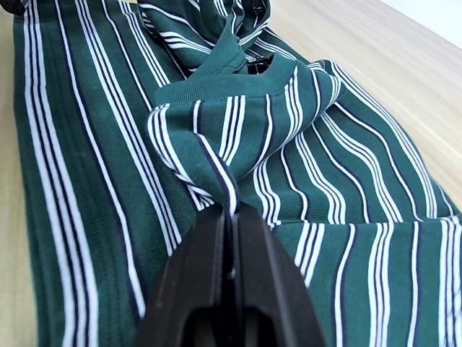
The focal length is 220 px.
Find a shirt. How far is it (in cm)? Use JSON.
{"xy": [112, 79], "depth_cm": 16.0}
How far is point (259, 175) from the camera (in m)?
0.134
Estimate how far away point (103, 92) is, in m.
0.151
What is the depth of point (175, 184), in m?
0.118
